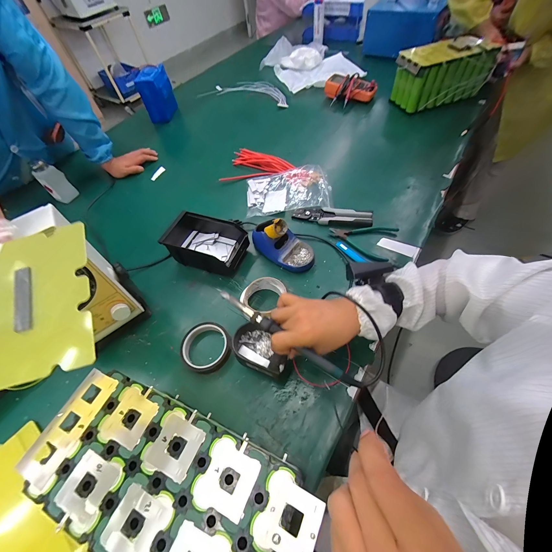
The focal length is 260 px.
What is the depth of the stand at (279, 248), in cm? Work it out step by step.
Endpoints: (258, 224), (307, 271)
Real size ≈ 15.0 cm
Size in the image = √((307 − 258)² + (271 − 224)²) = 68 px
Depth = focal length × real size / size in the image = 260 × 15.0 / 68 = 57.4 cm
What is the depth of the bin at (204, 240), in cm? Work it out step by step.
Endpoints: (165, 231), (245, 253)
Real size ≈ 19.7 cm
Size in the image = √((245 − 165)² + (253 − 231)²) = 83 px
Depth = focal length × real size / size in the image = 260 × 19.7 / 83 = 61.7 cm
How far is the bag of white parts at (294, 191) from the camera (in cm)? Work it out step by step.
Endpoints: (246, 199), (331, 187)
Real size ≈ 23.7 cm
Size in the image = √((331 − 246)² + (199 − 187)²) = 86 px
Depth = focal length × real size / size in the image = 260 × 23.7 / 86 = 71.7 cm
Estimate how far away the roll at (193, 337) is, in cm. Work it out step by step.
Endpoints: (205, 322), (205, 373)
Real size ≈ 9.8 cm
Size in the image = 373 − 322 = 51 px
Depth = focal length × real size / size in the image = 260 × 9.8 / 51 = 50.0 cm
